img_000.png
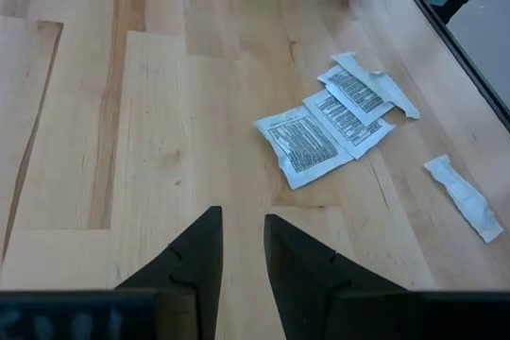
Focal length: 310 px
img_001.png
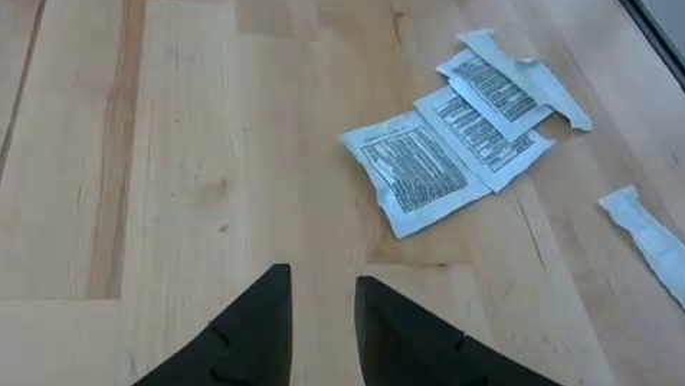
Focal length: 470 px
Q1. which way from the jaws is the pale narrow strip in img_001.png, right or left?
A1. right

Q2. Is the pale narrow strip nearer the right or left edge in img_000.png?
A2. right

